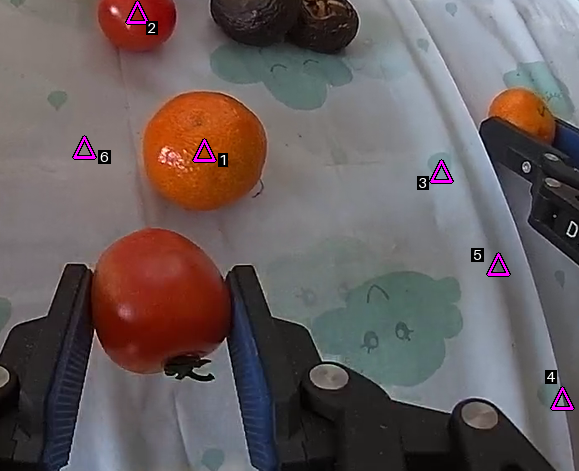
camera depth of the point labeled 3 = 8.9 inches
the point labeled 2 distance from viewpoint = 6.8 inches
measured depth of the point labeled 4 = 8.3 inches
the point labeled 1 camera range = 6.1 inches
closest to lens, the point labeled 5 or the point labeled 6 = the point labeled 6
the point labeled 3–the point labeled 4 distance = 4.9 inches
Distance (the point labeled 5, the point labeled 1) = 5.6 inches
